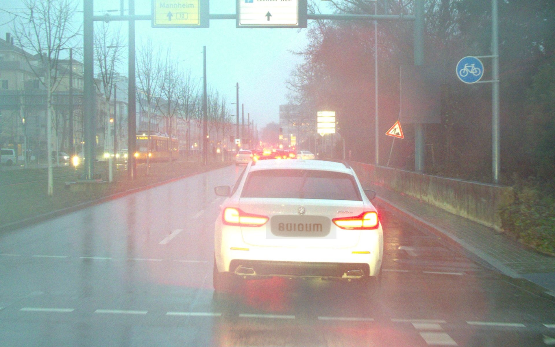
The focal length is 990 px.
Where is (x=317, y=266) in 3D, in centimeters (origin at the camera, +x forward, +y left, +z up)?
(964, -41, -93)

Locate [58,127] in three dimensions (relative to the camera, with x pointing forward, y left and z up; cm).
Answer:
(2806, 615, 120)

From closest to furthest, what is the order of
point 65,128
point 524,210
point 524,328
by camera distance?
point 524,328, point 524,210, point 65,128

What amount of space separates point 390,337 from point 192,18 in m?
24.2

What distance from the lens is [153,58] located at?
107ft

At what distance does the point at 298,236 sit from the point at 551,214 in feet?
27.7

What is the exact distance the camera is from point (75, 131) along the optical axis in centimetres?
3251

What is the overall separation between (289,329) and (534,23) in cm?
1475

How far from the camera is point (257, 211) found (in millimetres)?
9782

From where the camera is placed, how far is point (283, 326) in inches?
375

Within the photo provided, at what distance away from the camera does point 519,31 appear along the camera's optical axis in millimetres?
22630

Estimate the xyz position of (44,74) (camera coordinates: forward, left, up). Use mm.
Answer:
(27889, 6493, 2673)

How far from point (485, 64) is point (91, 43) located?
49.5ft

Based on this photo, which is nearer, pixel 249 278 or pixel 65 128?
pixel 249 278

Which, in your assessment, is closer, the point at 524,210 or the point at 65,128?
the point at 524,210

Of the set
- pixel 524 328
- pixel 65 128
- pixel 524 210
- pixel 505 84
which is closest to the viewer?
pixel 524 328

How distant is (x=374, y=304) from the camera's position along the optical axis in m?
9.65

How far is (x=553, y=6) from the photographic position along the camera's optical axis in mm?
22434

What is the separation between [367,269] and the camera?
969cm

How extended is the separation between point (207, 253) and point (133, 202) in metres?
23.4

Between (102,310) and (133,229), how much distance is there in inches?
37.8

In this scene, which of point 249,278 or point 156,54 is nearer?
point 249,278

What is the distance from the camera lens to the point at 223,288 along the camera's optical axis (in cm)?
973
